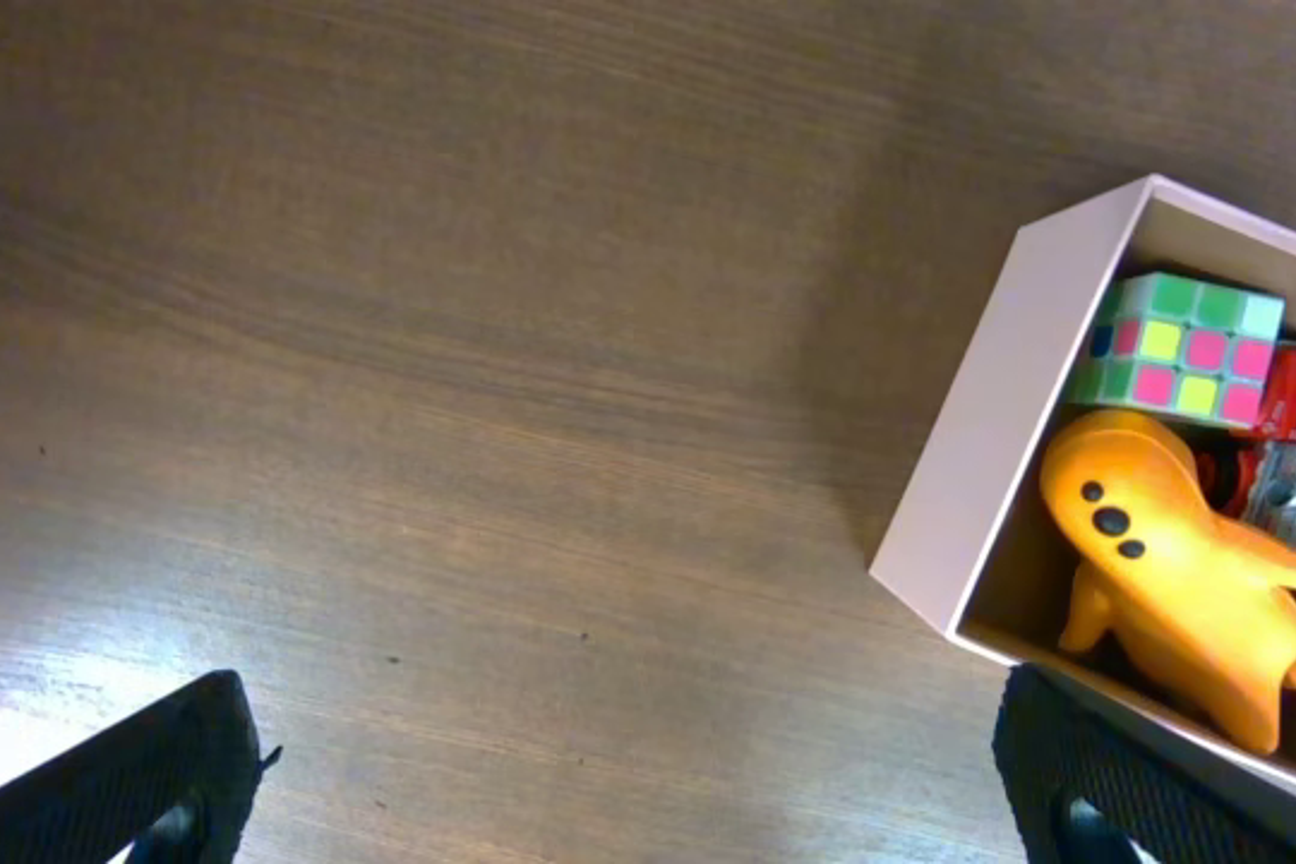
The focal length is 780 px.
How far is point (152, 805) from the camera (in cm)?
7.5
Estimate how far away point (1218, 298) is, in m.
0.33
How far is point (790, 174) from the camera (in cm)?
38.4
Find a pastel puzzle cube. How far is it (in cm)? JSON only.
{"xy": [1174, 361], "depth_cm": 32.8}
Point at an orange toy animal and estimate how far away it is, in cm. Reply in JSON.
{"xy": [1186, 574], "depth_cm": 32.2}
